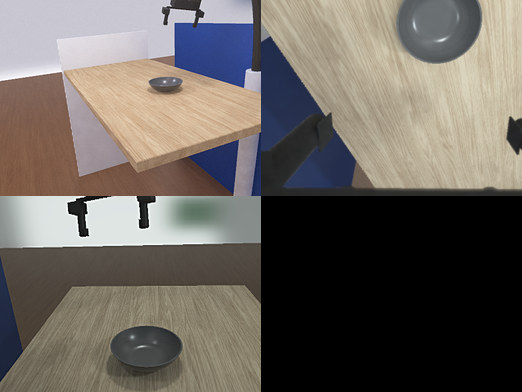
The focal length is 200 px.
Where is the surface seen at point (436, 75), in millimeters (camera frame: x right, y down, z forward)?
(94, -47, 389)

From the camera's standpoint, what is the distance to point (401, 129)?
0.481 m

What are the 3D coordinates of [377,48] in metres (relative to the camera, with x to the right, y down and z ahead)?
(-0.023, -0.091, 0.355)

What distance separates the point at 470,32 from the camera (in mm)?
305

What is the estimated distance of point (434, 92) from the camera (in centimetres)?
41.7

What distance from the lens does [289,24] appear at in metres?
0.332

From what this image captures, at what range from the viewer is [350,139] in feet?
1.623

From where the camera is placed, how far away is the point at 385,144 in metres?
0.510

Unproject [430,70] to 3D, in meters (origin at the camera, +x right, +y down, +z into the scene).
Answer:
(0.079, -0.056, 0.382)

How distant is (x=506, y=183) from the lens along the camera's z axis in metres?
0.645

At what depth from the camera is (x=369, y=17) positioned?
1.052 ft

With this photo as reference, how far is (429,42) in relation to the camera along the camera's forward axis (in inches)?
13.27
